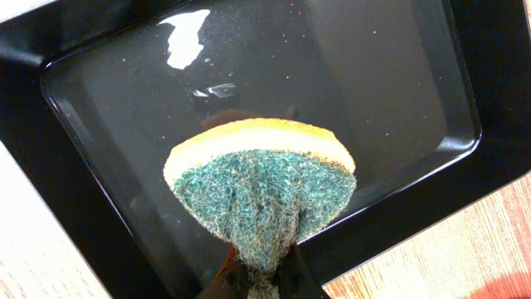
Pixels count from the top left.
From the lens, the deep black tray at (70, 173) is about 14.9cm away.
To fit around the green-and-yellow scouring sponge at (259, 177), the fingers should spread 4.8cm.
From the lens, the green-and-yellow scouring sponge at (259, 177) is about 7.4cm away.
